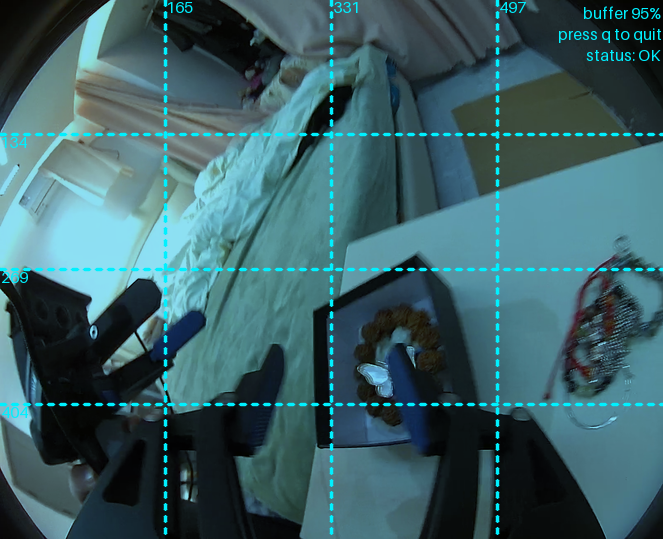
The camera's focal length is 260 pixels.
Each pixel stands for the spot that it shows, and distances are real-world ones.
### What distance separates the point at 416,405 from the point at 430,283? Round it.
4 inches

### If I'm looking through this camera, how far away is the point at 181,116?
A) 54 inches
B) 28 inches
A

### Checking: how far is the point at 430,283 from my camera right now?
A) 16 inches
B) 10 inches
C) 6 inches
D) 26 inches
C

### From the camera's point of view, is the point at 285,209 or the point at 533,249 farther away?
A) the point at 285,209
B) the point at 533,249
A

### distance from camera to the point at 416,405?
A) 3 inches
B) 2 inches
A

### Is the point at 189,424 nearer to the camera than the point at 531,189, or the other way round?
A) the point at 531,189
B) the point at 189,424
B

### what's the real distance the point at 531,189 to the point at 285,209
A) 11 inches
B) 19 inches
B

